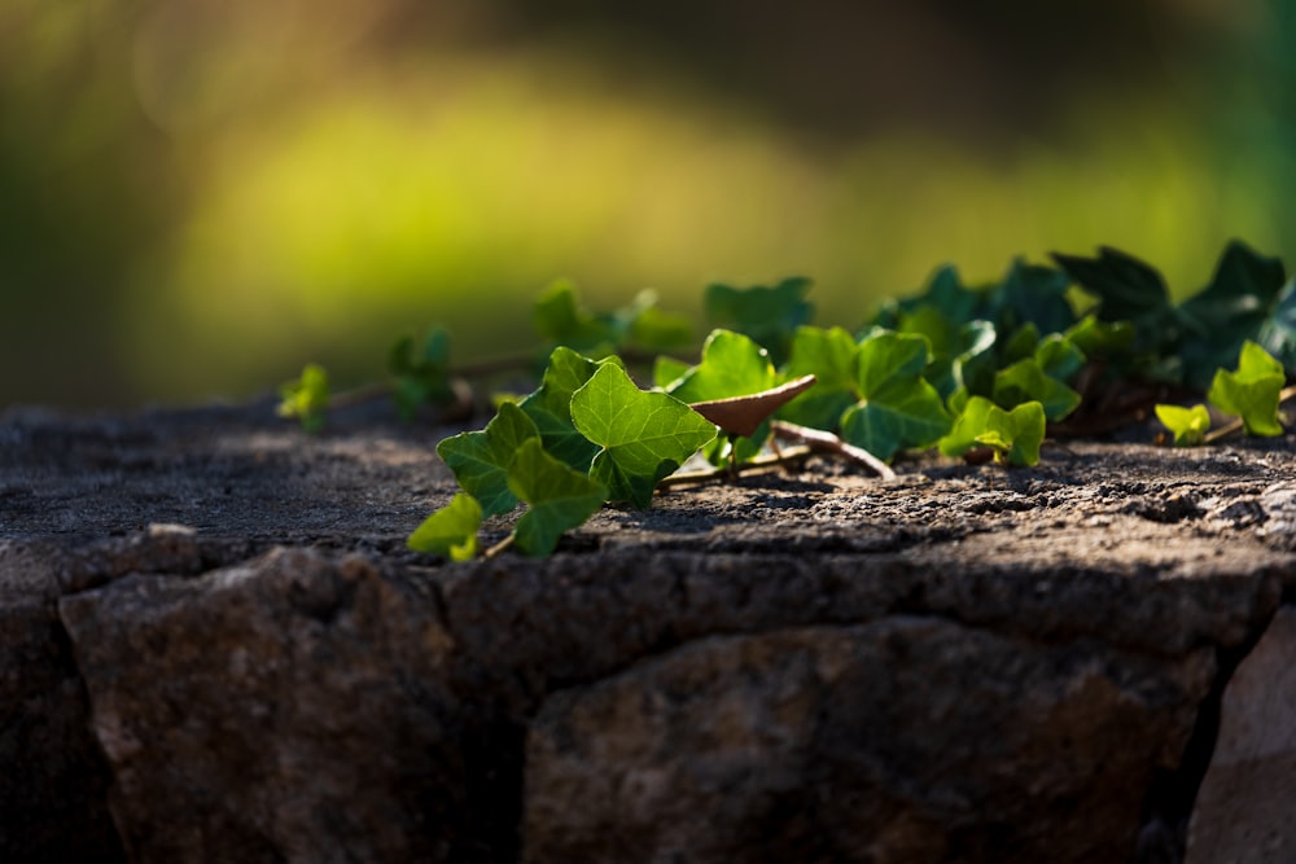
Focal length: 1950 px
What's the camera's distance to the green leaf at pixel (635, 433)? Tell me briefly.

Looks like 48.7 cm.

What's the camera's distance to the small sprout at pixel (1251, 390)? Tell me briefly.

Looks like 56.0 cm.

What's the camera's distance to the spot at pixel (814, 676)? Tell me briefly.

Looks like 42.9 cm.

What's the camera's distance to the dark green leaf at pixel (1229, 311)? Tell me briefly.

Looks like 64.4 cm.

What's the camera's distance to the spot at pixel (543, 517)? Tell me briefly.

Looks like 45.4 cm.

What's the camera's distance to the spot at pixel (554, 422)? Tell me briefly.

Looks like 50.2 cm.

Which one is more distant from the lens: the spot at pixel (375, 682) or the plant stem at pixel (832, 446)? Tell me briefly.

That would be the plant stem at pixel (832, 446).

